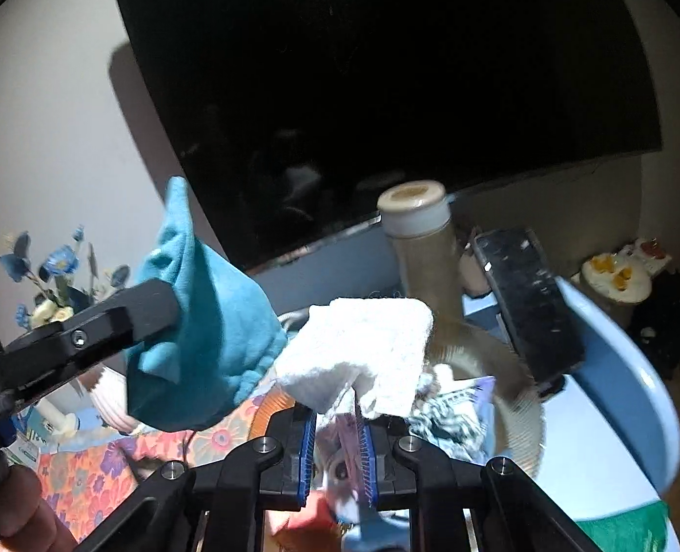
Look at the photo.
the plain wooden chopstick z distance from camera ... plain wooden chopstick not found
